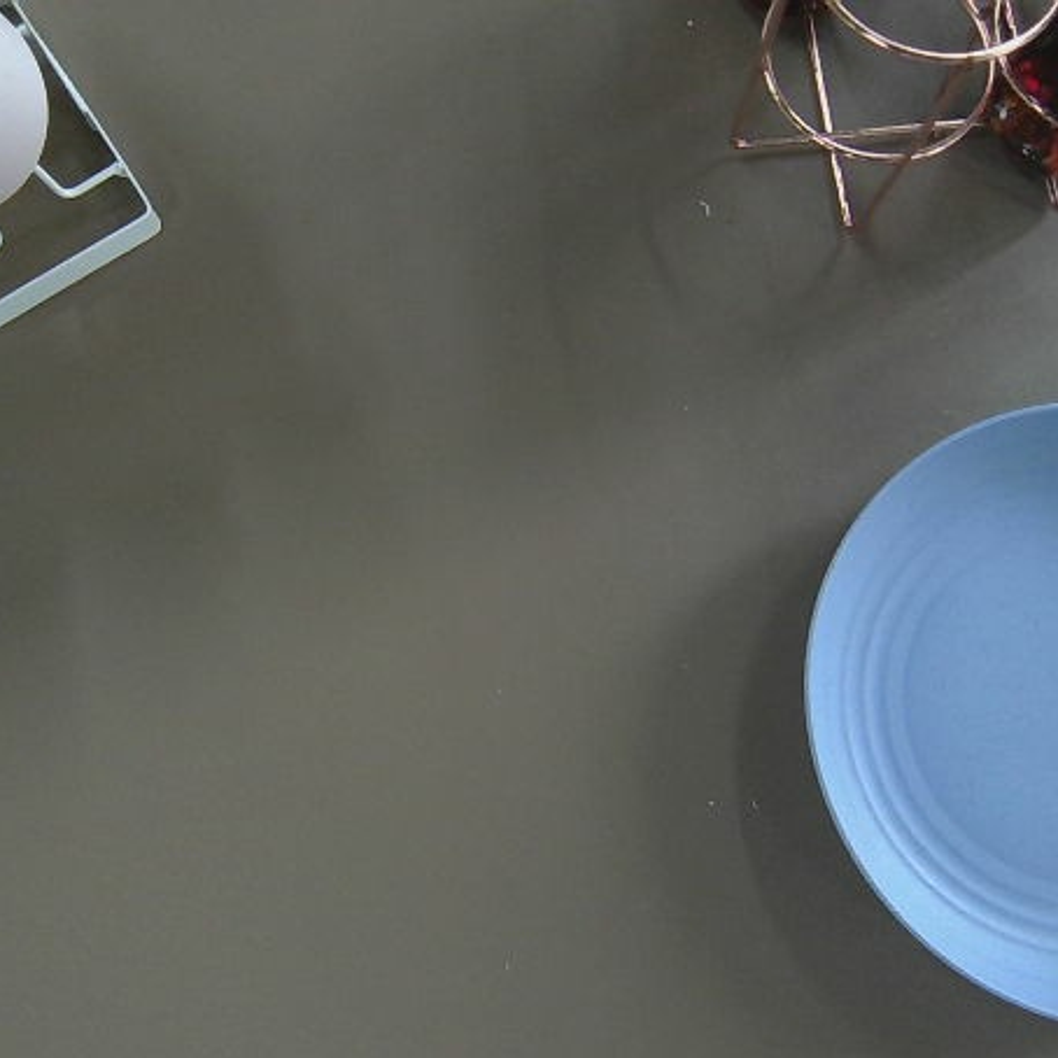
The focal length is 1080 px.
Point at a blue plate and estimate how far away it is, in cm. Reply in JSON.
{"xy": [1049, 723], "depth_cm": 41.3}
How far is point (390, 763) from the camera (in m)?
0.409
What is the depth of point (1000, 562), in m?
0.424
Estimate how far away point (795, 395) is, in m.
0.437
